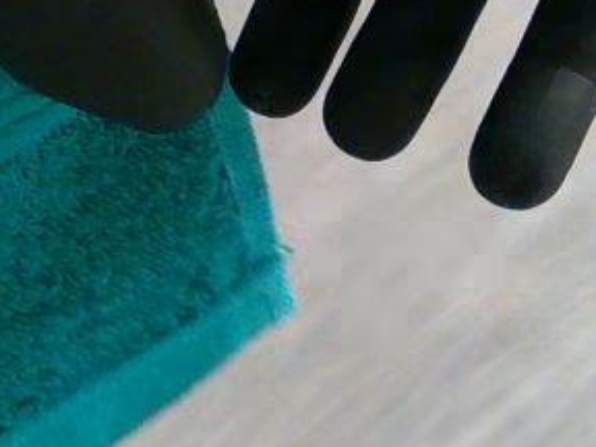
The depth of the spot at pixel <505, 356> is 0.633 m.
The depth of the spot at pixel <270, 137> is 0.565 m.
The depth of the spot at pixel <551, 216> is 0.635 m.
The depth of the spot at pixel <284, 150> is 0.569 m.
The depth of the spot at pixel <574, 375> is 0.652 m.
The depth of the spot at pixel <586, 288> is 0.649 m.
